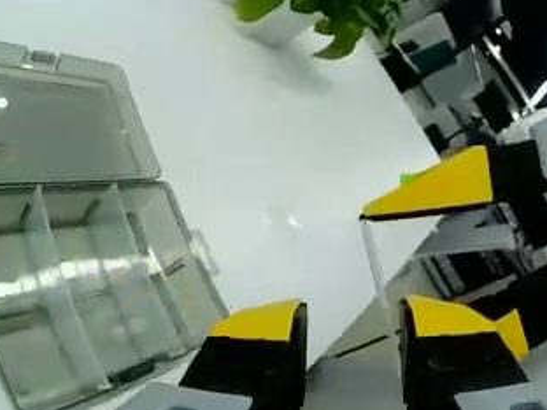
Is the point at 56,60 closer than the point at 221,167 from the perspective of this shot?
Yes

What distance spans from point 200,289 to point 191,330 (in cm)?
3.0

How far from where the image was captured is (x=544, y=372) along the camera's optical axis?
168.6 centimetres

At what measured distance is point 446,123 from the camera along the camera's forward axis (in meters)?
4.866

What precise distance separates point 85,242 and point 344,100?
76.6 centimetres

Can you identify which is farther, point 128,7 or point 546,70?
point 546,70

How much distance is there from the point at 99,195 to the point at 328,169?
0.433 m

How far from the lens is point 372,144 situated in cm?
86.1

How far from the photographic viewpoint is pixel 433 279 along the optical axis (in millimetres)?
2820

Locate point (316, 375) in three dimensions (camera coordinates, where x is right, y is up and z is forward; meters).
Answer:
(0.034, -0.168, 0.333)

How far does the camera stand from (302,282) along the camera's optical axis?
401 mm

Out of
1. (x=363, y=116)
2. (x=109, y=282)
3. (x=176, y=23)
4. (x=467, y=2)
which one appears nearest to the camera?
(x=109, y=282)

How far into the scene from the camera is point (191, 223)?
0.323m

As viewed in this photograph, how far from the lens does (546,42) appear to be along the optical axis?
3.702m

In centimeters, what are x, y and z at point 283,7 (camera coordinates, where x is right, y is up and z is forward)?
(0.6, 33.5, 57.1)

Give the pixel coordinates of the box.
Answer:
[81,281]

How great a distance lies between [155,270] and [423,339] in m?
0.226

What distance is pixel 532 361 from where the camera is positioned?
1.852 metres
